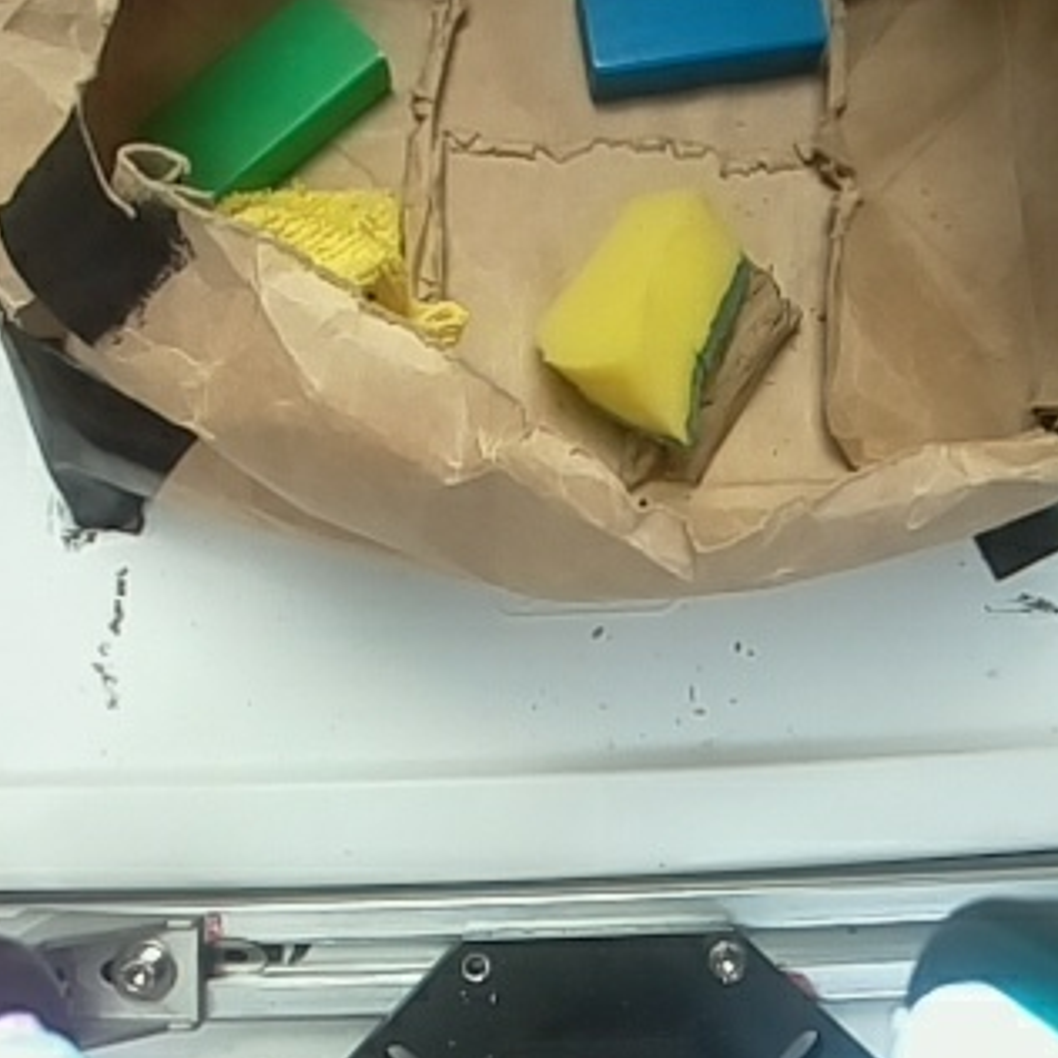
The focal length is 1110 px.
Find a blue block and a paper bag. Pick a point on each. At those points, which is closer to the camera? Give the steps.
Blue block: at (701, 21), depth: about 27.6 cm
Paper bag: at (272, 436), depth: about 17.8 cm
Depths: 17.8 < 27.6
Answer: paper bag
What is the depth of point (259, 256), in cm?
16.5
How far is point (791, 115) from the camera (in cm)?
28.9
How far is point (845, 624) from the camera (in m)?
0.282
